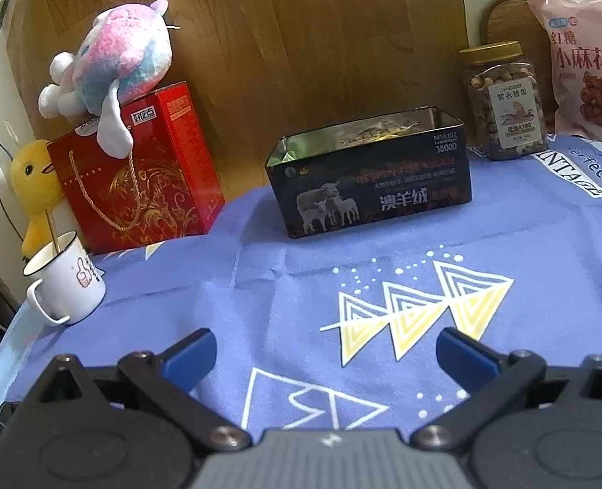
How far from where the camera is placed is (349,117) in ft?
1.600

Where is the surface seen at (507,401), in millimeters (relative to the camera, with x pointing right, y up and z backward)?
(47, -37, -65)

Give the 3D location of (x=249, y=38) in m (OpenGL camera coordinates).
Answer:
(-0.077, 0.285, -0.422)

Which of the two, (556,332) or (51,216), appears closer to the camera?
(556,332)

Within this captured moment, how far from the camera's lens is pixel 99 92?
1.083 feet

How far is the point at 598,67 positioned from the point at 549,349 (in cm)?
40.8

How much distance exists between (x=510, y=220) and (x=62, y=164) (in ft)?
1.807

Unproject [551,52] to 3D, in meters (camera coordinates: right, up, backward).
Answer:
(0.362, 0.288, -0.359)

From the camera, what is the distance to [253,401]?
210mm

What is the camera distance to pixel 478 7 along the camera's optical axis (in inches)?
14.74

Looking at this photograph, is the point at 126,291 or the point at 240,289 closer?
the point at 240,289

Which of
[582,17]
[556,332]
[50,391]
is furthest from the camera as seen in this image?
[582,17]

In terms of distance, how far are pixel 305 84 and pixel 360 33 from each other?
0.351 feet

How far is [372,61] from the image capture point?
1.431ft

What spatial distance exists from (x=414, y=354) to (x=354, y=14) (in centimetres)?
42.6

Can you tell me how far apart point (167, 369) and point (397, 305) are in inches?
7.33

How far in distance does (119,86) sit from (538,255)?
0.455 meters

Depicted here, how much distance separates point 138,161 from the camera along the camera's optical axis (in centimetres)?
39.9

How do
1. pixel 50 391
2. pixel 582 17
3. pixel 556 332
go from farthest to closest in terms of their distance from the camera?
1. pixel 582 17
2. pixel 556 332
3. pixel 50 391

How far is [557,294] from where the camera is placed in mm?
199

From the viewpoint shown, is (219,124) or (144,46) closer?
(144,46)

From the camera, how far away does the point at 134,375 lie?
0.079 meters

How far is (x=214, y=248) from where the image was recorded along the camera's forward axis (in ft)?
1.280
